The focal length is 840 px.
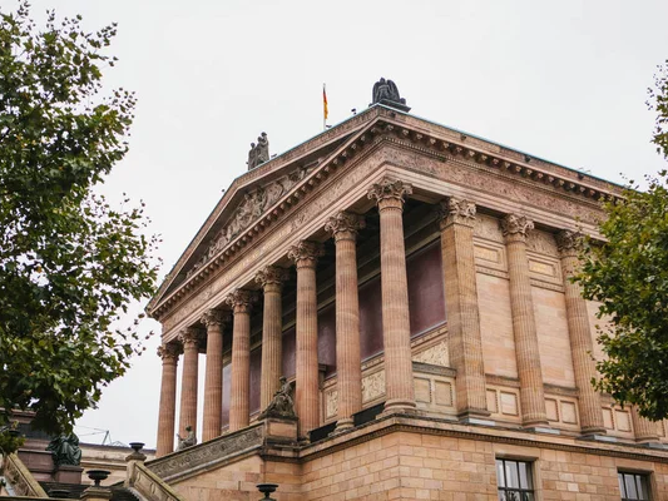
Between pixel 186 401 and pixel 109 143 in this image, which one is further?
pixel 186 401

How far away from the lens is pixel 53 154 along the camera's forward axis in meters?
16.4

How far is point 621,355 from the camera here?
67.3 ft

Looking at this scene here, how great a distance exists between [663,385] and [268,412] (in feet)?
48.0

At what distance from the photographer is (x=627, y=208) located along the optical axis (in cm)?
2192

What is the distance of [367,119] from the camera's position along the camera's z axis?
2950 cm

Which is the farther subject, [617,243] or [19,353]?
[617,243]

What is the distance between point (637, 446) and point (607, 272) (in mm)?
11872

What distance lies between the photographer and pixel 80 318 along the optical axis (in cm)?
1666

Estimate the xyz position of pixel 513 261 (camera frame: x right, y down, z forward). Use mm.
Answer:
(6537, 388, 30464)

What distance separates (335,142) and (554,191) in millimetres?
8768

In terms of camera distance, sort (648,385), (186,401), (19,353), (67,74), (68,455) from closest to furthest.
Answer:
(19,353), (67,74), (648,385), (68,455), (186,401)

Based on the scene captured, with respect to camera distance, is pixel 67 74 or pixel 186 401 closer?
pixel 67 74

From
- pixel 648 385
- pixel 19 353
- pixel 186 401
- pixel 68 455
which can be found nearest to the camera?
pixel 19 353

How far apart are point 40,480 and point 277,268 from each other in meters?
13.0

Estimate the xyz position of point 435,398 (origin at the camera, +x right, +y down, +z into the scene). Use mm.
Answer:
(3297, 4822, 27123)

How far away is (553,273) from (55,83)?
21.2 meters

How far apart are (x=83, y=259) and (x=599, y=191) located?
2267cm

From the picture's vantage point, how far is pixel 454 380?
2764cm

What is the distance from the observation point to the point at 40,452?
27226 millimetres

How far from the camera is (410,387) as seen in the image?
26.1 meters

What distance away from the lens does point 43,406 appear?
14746mm

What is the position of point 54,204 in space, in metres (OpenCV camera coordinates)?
(-5.46, -0.89, 16.33)
